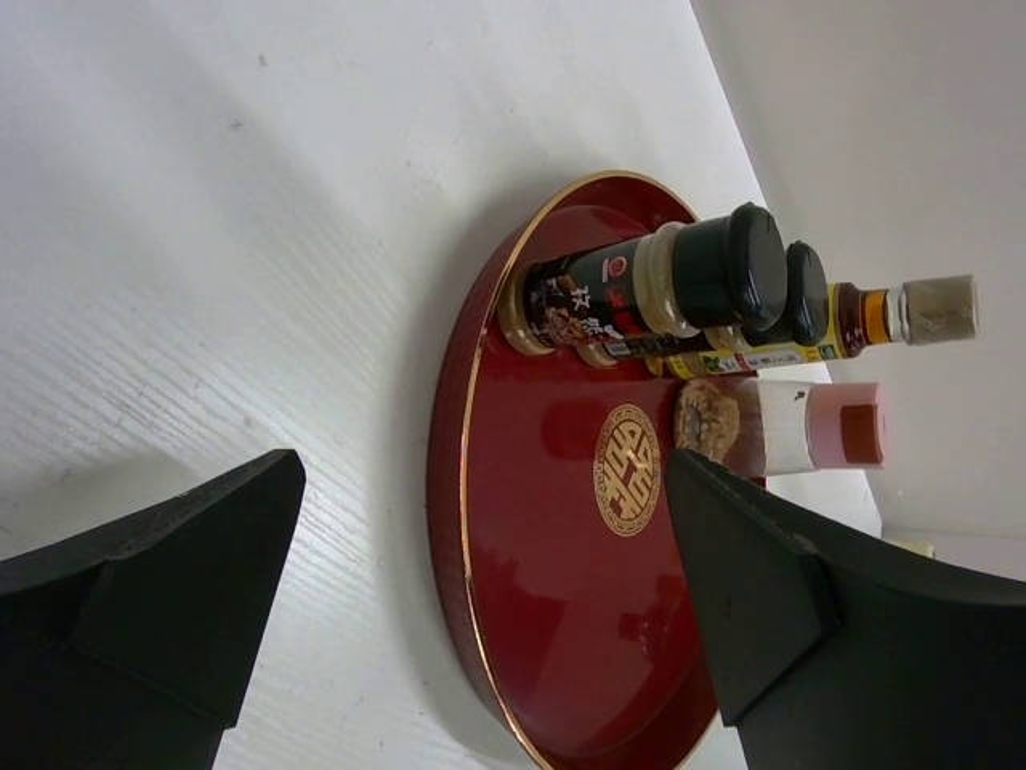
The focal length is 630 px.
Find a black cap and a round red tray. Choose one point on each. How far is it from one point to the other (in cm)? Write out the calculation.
Black cap: at (728, 257), depth ≈ 19.6 cm
Round red tray: at (553, 549), depth ≈ 28.2 cm
Gap across the image ≈ 12.3 cm
Depth gap = 28.2 − 19.6 = 8.6 cm
Distance = √(gap across the image² + depth gap²) = √(12.3² + 8.6²) = 15.0 cm
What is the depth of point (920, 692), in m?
0.057
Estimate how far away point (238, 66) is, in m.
0.183
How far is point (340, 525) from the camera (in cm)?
20.3
